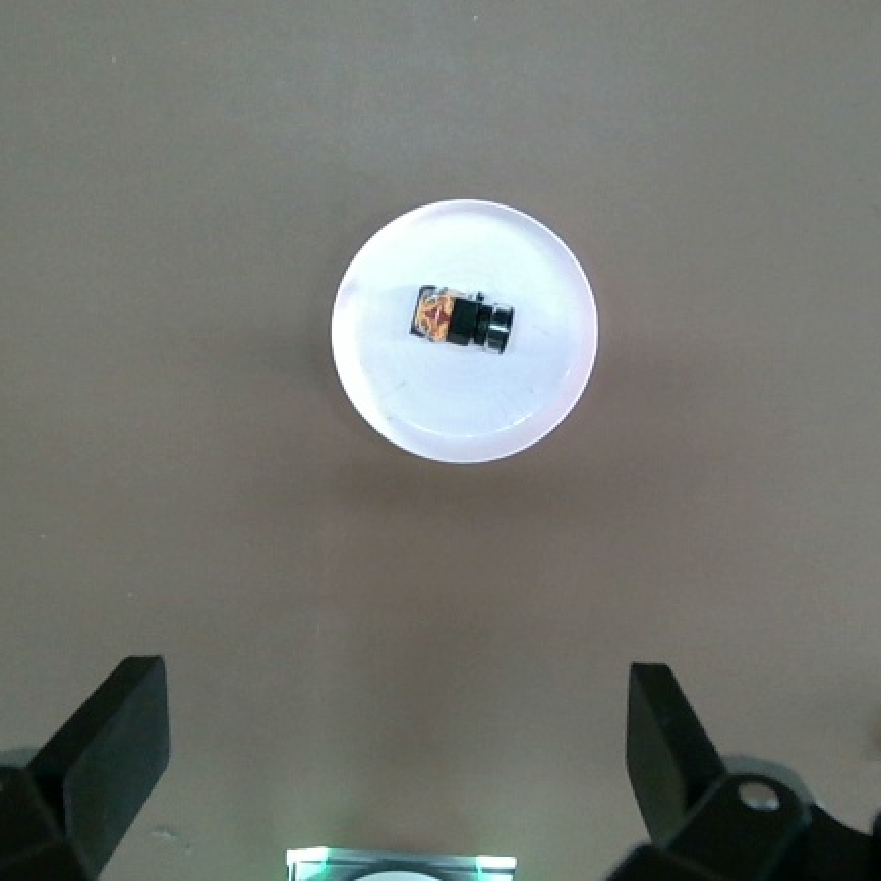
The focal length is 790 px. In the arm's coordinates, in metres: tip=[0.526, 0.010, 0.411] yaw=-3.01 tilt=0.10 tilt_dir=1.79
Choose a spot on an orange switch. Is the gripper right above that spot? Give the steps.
Orange switch: pixel (460, 320)
Where the gripper would land: (430, 357)
Gap right in the image: about 0.021 m
Gap up in the image: about 0.029 m
Image right, in the arm's axes = (cos(yaw), sin(yaw)) = (cos(-3.01), sin(-3.01)) = (-0.991, -0.131)
Image up, in the arm's axes = (-sin(yaw), cos(yaw)) = (0.131, -0.991)
Move = gap right * image right + gap up * image up = 0.021 * (-0.991, -0.131) + 0.029 * (0.131, -0.991) = (-0.017, -0.031) m
Target = tip + move = (0.526, 0.010) + (-0.017, -0.031) = (0.509, -0.021) m
Distance to move = sqrt((-0.017)^2 + (-0.031)^2) = 0.035 m
Lined up (within 0.02 m)? 0.035 >= 0.02, so no
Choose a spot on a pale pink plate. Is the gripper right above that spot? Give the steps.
Pale pink plate: pixel (473, 414)
Where the gripper would land: (430, 357)
Gap right in the image: about 0.030 m
Gap up in the image: about -0.043 m
Image right, in the arm's axes = (cos(yaw), sin(yaw)) = (cos(-3.01), sin(-3.01)) = (-0.991, -0.131)
Image up, in the arm's axes = (-sin(yaw), cos(yaw)) = (0.131, -0.991)
Move = gap right * image right + gap up * image up = 0.030 * (-0.991, -0.131) + (-0.043) * (0.131, -0.991) = (-0.035, 0.039) m
Target = tip + move = (0.526, 0.010) + (-0.035, 0.039) = (0.491, 0.049) m
Distance to move = sqrt((-0.035)^2 + 0.039^2) = 0.052 m
Lined up (within 0.02 m)? 0.052 >= 0.02, so no
